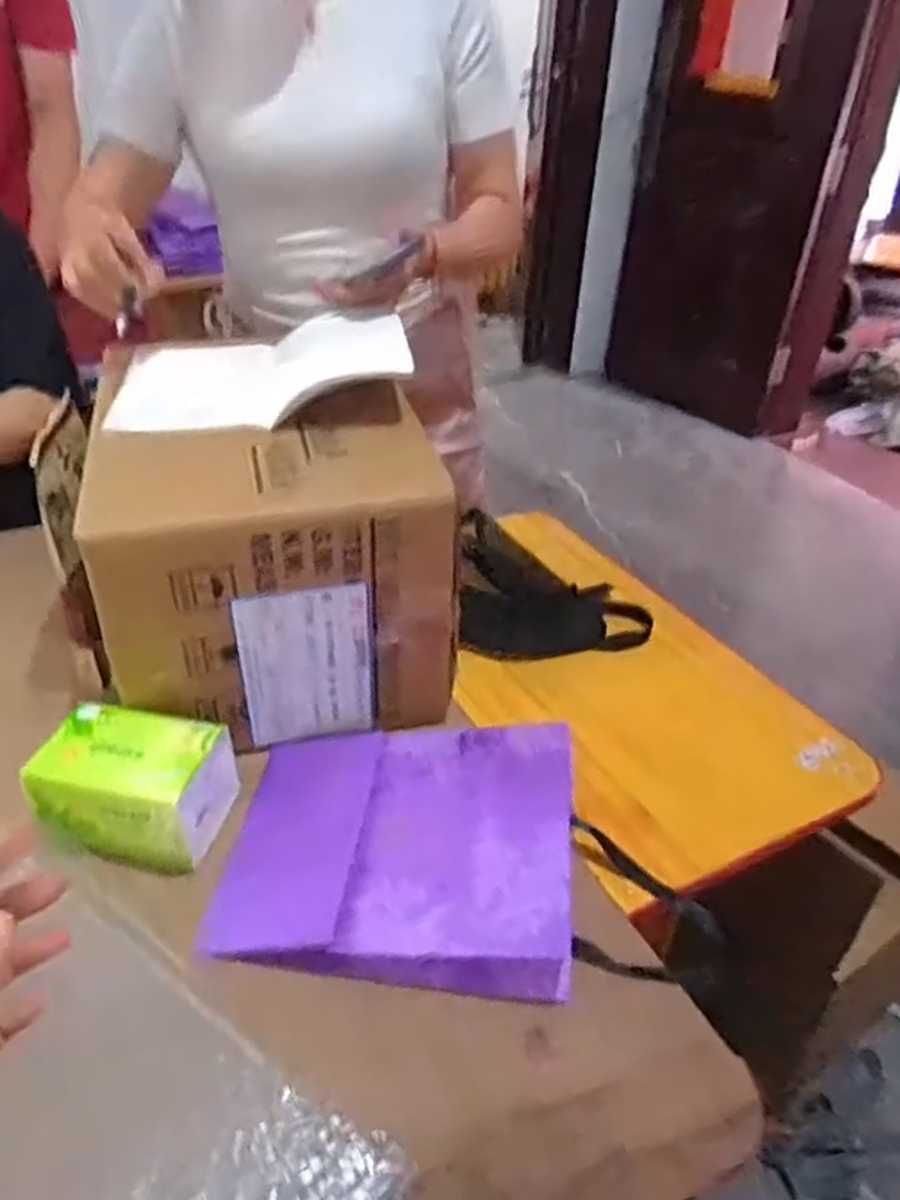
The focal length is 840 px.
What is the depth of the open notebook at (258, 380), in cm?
79.5
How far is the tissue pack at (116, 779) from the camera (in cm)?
67.1
